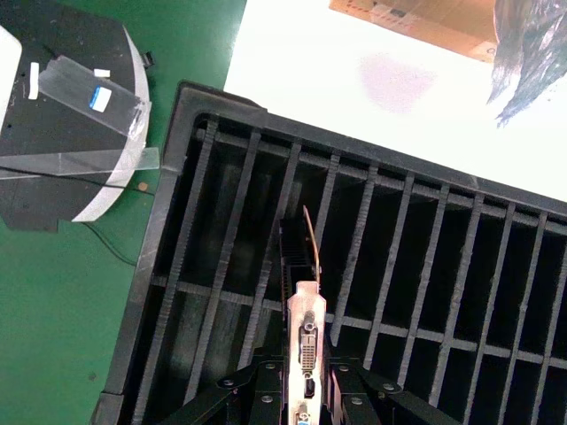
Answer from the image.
From where the camera stands, is the spot at x=517, y=366 or the spot at x=83, y=302 closer?
Answer: Of the spot at x=517, y=366 and the spot at x=83, y=302, the one in front from the camera's view is the spot at x=517, y=366.
Give me the range from the camera to the spot at x=378, y=162. Report lengths in mm.
Answer: In this image, the depth of the spot at x=378, y=162 is roughly 321 millimetres.
i need the depth for the spot at x=11, y=294
Report lengths in mm.
Answer: The spot at x=11, y=294 is at a depth of 1029 millimetres.
The spot at x=396, y=42 further away than the spot at x=20, y=184?
Answer: no
